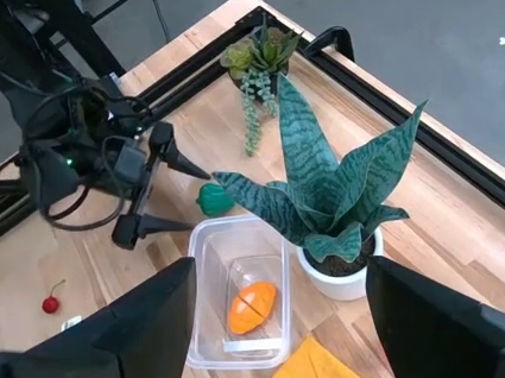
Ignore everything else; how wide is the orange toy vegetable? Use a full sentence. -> To grasp the orange toy vegetable, the gripper must open about 45 millimeters.
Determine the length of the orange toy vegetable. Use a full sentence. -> The estimated length of the orange toy vegetable is 73 millimeters.
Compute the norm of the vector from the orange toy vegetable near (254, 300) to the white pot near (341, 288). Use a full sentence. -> The white pot near (341, 288) lies at a distance from the orange toy vegetable near (254, 300) of about 109 millimeters.
